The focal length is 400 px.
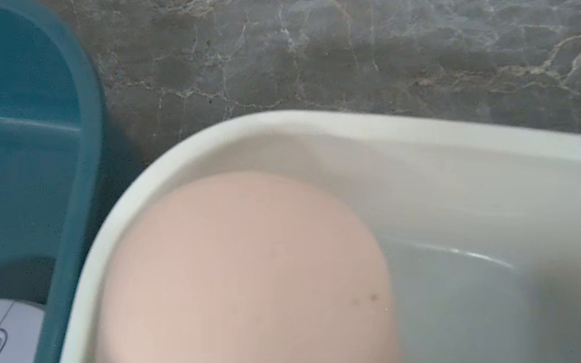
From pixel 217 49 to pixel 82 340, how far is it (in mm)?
129

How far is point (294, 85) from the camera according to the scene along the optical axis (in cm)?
17.1

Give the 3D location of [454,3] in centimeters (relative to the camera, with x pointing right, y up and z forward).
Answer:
(6.9, 7.0, 17.9)

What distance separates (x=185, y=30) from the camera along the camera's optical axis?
0.590 ft

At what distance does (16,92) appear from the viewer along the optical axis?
148 mm

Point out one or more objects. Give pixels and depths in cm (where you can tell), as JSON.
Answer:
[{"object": "teal box", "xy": [76, 137]}, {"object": "pink mouse", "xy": [247, 322]}, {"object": "white box", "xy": [506, 152], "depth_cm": 9.5}]

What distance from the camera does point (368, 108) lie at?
0.550ft

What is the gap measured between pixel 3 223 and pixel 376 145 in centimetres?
15.3

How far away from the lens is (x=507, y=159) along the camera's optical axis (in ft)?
0.316

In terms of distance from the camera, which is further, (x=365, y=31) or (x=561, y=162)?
(x=365, y=31)

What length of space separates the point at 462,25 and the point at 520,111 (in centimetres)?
4.1

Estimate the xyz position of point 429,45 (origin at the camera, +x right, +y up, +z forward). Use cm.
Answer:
(5.7, 5.3, 17.5)

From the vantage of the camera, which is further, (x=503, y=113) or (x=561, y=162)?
(x=503, y=113)

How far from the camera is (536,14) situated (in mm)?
177

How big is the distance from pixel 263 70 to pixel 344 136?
0.292 ft

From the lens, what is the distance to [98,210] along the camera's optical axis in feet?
0.304

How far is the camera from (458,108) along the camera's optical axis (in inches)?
6.57
